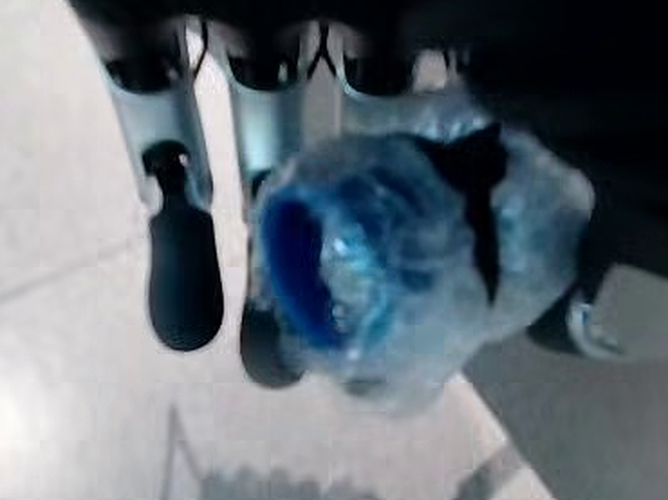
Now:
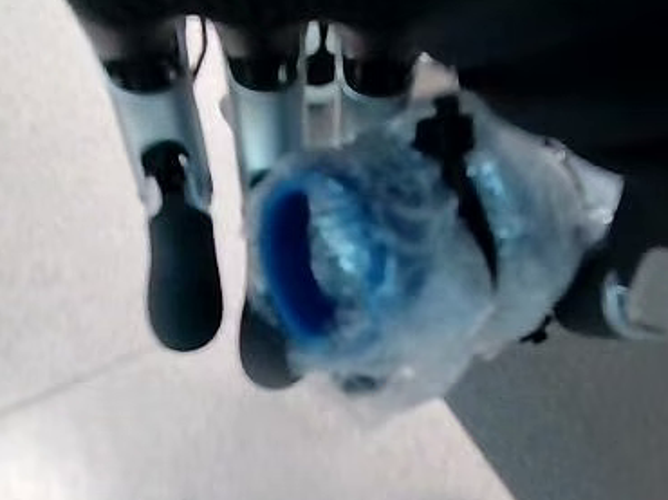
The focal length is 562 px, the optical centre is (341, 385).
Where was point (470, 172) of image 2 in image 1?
moved
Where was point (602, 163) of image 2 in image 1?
on the gripper
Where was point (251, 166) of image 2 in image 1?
on the gripper
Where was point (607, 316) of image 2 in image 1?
on the gripper
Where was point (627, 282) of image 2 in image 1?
on the gripper
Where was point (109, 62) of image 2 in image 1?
on the gripper
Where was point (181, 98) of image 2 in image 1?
on the gripper
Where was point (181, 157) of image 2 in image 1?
on the gripper
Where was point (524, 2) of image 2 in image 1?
on the gripper
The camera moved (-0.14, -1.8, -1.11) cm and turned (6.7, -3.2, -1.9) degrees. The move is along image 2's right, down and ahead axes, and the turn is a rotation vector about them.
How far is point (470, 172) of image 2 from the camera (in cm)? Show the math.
Same point in image 1: it moved, so can't triangulate
Depth by eye ≈ 9.9 cm
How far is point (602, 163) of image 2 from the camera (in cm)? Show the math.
Same point in image 1: it moves with the camera, so can't triangulate
Depth by eye ≈ 6.9 cm
